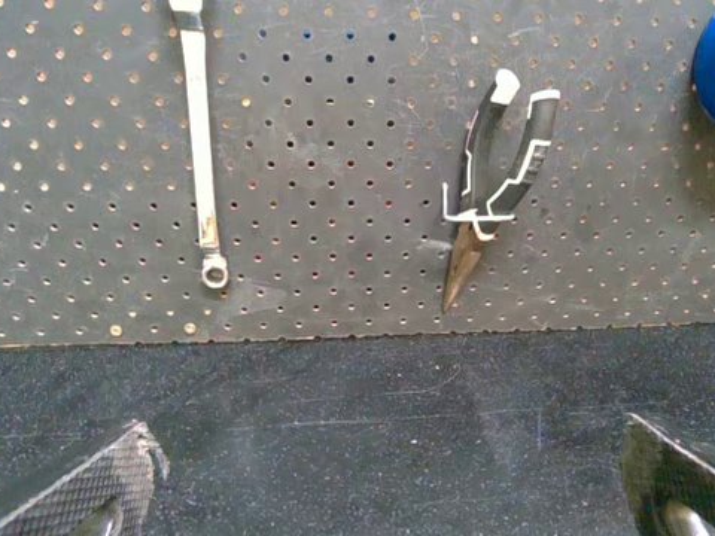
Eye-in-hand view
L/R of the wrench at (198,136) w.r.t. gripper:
Left
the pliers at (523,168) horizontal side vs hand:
Right
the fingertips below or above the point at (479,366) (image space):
Below
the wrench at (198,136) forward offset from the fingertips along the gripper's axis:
221 mm
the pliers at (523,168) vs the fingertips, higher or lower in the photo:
Higher
